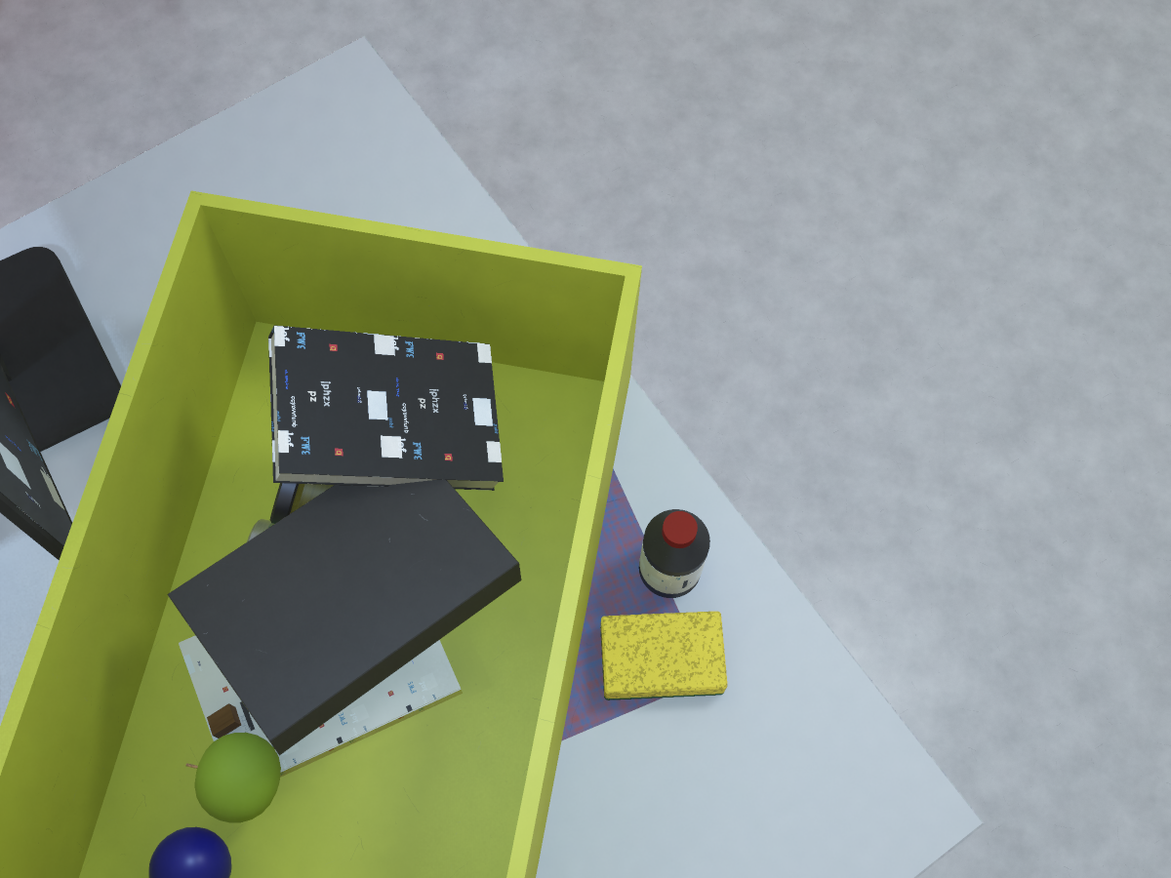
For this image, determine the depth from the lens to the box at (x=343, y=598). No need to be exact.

103 centimeters.

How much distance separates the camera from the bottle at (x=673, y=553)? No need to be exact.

113 centimeters.

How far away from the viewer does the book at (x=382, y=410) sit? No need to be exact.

108 centimeters.

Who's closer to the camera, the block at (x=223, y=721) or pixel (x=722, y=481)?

The block at (x=223, y=721).

